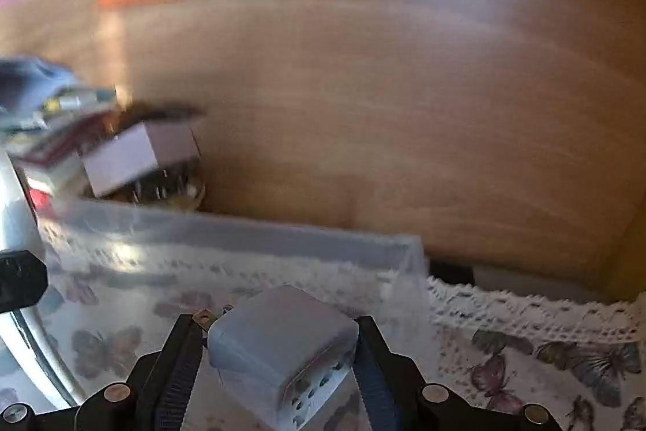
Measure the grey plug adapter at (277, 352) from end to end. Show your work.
Actual span ≈ 3.9 cm
Endpoints: (238, 401), (320, 300)
Span in the image = √((320 - 238)² + (401 - 300)²) = 130 px
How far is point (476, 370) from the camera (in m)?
0.198
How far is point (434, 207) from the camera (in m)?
0.280
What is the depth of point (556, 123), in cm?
19.9
